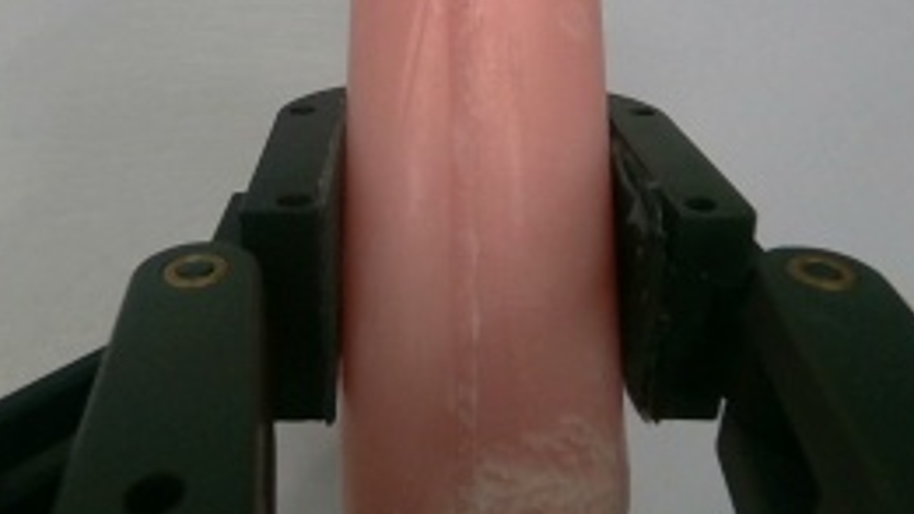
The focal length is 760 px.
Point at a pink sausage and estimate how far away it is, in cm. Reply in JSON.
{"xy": [481, 225], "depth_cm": 8.3}
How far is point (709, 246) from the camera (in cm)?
7.7
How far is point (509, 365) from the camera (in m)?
0.080
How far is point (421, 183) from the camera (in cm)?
8.5
